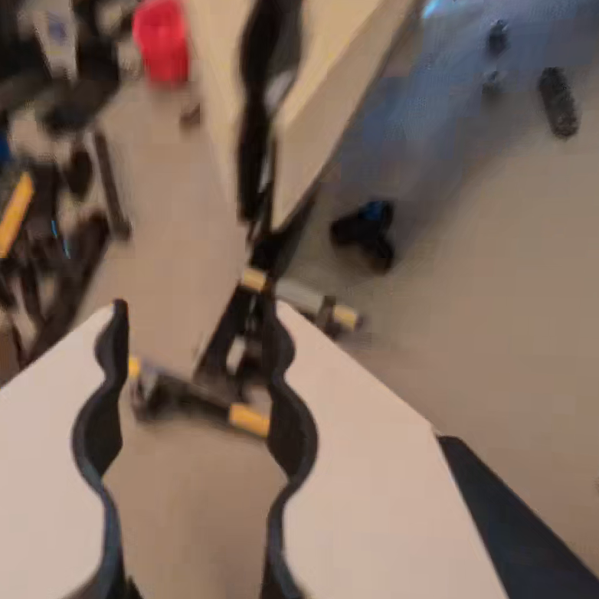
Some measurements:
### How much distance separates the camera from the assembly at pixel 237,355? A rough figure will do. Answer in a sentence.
The picture puts the assembly at pixel 237,355 at a depth of 8 inches.

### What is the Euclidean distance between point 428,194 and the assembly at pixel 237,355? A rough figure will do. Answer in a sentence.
Measured point to point, point 428,194 and the assembly at pixel 237,355 are 4 inches apart.

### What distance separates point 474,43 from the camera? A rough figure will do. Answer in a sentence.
The range from the camera to point 474,43 is 11 inches.

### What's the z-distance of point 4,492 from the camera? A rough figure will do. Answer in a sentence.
Looking through the camera, point 4,492 is about 3 inches away.

